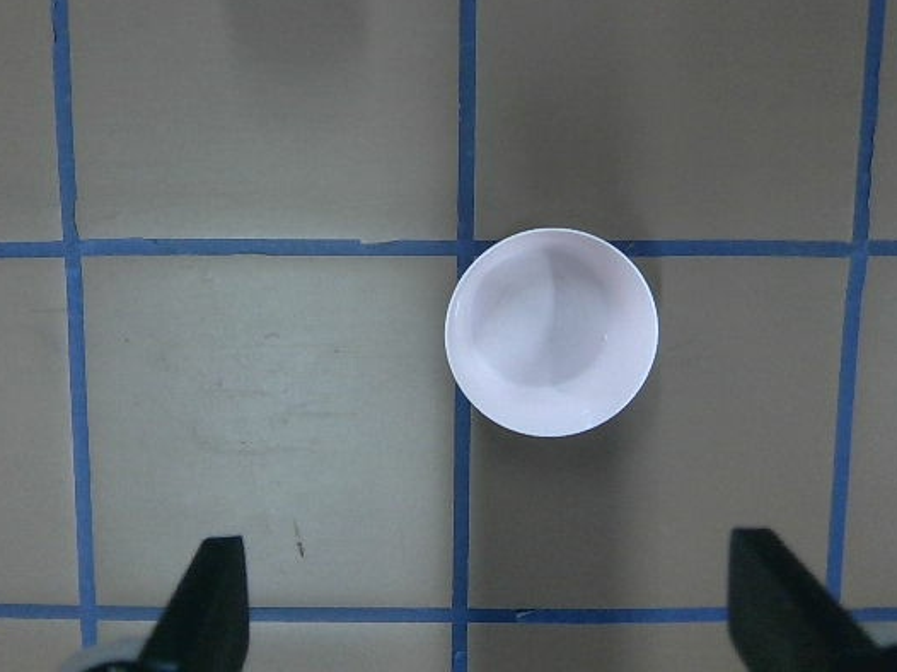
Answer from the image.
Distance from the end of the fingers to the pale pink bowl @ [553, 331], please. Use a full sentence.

The pale pink bowl @ [553, 331] is located 33.7 centimetres from the end effector's fingertips.

